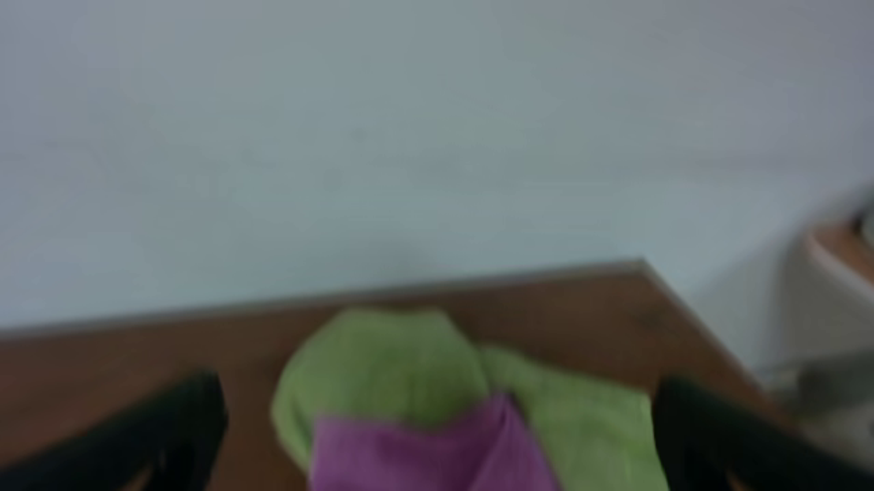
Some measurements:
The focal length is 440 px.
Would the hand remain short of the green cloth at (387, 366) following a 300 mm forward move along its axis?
no

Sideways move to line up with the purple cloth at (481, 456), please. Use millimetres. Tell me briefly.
31 mm to the right.

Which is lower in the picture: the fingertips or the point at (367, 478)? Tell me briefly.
In the picture, the point at (367, 478) appears lower than the fingertips.

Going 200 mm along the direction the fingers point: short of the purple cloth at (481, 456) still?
no

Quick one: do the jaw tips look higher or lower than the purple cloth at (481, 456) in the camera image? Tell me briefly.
The jaw tips are higher in the camera image.

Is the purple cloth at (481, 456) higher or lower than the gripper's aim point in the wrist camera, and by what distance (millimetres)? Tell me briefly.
Estimate: 181 mm down.

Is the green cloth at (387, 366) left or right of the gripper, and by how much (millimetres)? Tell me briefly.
38 mm to the left, more or less.

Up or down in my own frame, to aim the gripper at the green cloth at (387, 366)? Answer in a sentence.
Move down.

